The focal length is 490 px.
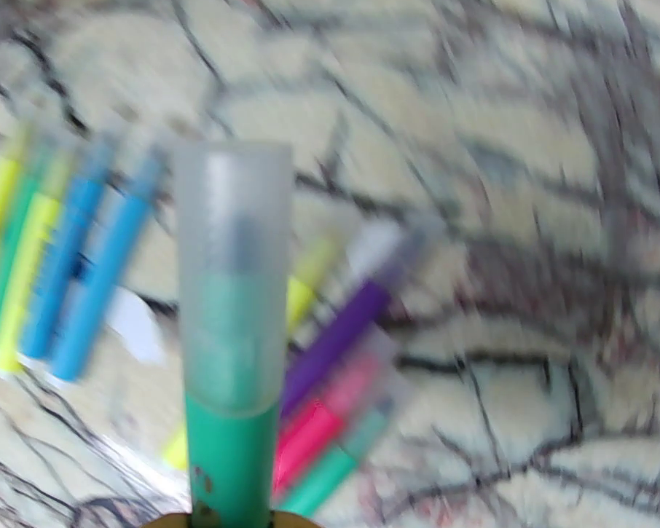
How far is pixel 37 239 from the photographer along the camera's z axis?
208 mm

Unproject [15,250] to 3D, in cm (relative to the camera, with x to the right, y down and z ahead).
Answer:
(-15.7, -0.7, 21.1)

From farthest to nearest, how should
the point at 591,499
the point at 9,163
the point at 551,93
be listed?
the point at 9,163 > the point at 551,93 > the point at 591,499

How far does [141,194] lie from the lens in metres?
0.206

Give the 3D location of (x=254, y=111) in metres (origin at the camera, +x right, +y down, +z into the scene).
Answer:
(-0.033, -0.069, 0.214)

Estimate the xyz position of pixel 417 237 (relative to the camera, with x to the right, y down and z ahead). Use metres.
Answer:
(0.035, -0.010, 0.195)

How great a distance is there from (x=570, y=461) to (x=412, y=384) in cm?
8.1

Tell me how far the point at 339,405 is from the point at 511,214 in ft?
0.335

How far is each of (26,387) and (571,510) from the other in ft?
0.885

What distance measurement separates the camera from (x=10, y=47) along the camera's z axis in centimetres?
25.0

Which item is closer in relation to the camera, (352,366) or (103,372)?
(352,366)

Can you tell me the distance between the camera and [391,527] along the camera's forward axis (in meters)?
0.179

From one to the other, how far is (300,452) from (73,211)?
0.149 metres

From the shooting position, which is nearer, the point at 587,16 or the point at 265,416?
the point at 265,416

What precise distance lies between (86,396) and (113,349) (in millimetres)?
28

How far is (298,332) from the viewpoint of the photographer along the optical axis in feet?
0.643

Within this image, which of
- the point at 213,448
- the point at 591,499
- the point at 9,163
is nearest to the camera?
the point at 213,448

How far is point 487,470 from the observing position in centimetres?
17.7

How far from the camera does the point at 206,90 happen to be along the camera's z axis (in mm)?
220

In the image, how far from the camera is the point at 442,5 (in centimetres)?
20.8

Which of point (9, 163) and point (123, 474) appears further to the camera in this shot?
point (9, 163)

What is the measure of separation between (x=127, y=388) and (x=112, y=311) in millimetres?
37

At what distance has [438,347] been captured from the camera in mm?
188
